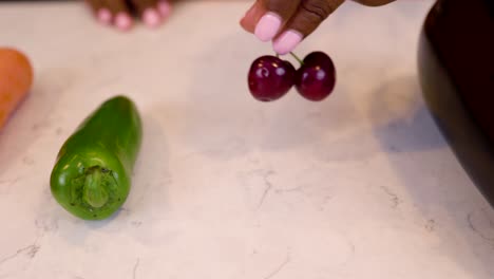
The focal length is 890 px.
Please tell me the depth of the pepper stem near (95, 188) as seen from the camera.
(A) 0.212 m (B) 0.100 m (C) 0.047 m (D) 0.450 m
D
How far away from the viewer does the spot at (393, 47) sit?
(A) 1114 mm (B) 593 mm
B
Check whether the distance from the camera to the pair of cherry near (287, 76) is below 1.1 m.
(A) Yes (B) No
A
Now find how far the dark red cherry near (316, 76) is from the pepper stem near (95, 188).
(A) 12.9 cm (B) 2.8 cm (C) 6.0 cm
A
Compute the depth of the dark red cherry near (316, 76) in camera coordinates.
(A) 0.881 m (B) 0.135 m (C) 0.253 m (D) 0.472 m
D
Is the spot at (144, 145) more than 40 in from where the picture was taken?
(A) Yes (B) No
B
